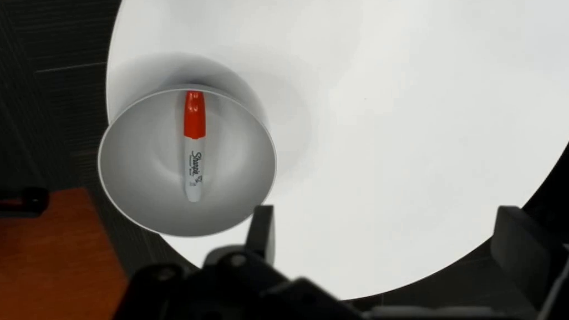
Query: is pixel (1, 126) closer than 200 centimeters to the camera
Result: Yes
Query: Now find how far pixel (178, 5) is from pixel (169, 38). Answer in centimetres.
Result: Around 3.3 centimeters
Query: Depth to pixel (259, 57), please. Answer in centimetres.
Result: Around 43.9 centimeters
Query: camera to pixel (441, 184) distance pls
Answer in centimetres.
Result: Around 56.3 centimeters
